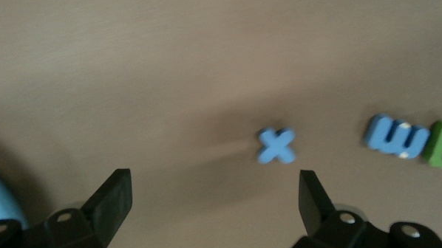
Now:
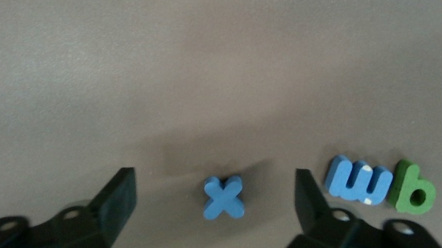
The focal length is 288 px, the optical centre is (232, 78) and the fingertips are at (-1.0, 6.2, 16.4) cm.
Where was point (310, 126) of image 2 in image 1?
[354, 87]
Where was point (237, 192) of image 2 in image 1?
[290, 140]
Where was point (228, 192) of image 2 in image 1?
[281, 140]
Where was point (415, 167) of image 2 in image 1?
out of view
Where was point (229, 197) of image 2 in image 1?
[283, 144]
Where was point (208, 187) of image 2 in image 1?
[263, 136]
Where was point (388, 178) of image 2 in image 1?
[424, 136]
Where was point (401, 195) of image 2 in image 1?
[435, 152]
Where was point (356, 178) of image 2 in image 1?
[394, 134]
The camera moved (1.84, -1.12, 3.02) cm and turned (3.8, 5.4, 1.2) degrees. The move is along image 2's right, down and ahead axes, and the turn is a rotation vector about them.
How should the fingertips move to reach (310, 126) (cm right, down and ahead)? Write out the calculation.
In image 1: (354, 87)
Lens distortion: small
With the camera's turn undone = (354, 87) rotated by (-3.8, -5.4, -1.2) degrees = (324, 103)
Disparity in y = 103 - 126 = -23 px
Pixels from centre = 103 - 78 = 25 px
Depth = (focal length * move down - pixels from centre * move ahead) / disparity = (288 * (-1.12) - 25 * 3.02) / (-23) = (-322.56 - 75.5) / (-23) = -398.06 / (-23) = 17.3 cm
Right of the camera = (x - centre x) * depth / focal length = (310 - 232) * 17.3 / 288 = 4.7 cm
Down from the camera = (y - centre y) * depth / focal length = (126 - 78) * 17.3 / 288 = 2.9 cm
Offset = (right, down, depth) - fingertips = (4.7, 2.9, 17.3) - (-1.0, 6.2, 16.4) = (5.7, -3.3, 0.9) cm
Would the fingertips close on that exact spot? no
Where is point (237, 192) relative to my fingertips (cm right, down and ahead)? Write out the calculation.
In image 1: (290, 140)
Lens distortion: small
With the camera's turn undone = (290, 140) rotated by (-3.8, -5.4, -1.2) degrees = (264, 158)
Disparity in y = 158 - 192 = -34 px
Pixels from centre = 158 - 78 = 80 px
Depth = (focal length * move down - pixels from centre * move ahead) / disparity = (288 * (-1.12) - 80 * 3.02) / (-34) = (-322.56 - 241.6) / (-34) = -564.16 / (-34) = 16.6 cm
Right of the camera = (x - centre x) * depth / focal length = (237 - 232) * 16.6 / 288 = 0.3 cm
Down from the camera = (y - centre y) * depth / focal length = (192 - 78) * 16.6 / 288 = 6.6 cm
Offset = (right, down, depth) - fingertips = (0.3, 6.6, 16.6) - (-1.0, 6.2, 16.4) = (1.3, 0.4, 0.2) cm
Would the fingertips close on that exact spot? yes
